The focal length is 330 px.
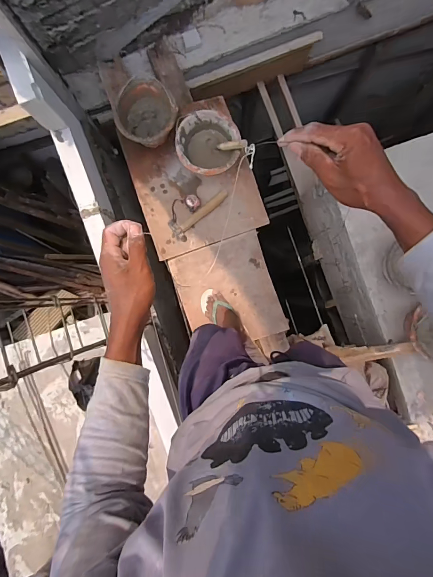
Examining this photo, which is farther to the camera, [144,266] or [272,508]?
[144,266]

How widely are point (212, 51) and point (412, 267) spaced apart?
1726 millimetres

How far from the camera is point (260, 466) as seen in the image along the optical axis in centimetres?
27.7

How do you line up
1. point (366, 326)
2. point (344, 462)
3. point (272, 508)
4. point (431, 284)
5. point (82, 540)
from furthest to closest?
point (366, 326)
point (431, 284)
point (82, 540)
point (344, 462)
point (272, 508)

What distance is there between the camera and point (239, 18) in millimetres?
1602

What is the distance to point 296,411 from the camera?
1.243 ft

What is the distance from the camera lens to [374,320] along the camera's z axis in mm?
1483

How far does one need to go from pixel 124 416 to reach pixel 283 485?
0.235m

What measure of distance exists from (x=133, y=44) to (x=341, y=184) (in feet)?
5.207

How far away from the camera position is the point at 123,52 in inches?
59.58

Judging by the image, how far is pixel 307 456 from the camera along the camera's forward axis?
280 mm

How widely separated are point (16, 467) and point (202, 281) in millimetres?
1171

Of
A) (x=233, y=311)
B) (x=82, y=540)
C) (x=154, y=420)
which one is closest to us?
(x=82, y=540)

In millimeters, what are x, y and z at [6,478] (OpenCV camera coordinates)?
(-930, 844, 1475)

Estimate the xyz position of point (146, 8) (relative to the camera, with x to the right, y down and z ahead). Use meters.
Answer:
(-0.293, -1.174, 1.395)

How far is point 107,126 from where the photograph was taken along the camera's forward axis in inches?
66.42

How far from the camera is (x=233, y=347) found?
33.47 inches

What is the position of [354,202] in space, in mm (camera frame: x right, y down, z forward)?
(164, -102, 394)

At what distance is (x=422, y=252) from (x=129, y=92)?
136.2cm

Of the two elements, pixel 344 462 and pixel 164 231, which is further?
pixel 164 231

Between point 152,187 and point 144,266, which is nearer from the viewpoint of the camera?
point 144,266

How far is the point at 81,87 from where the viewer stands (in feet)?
5.365

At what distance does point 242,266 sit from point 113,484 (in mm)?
1118
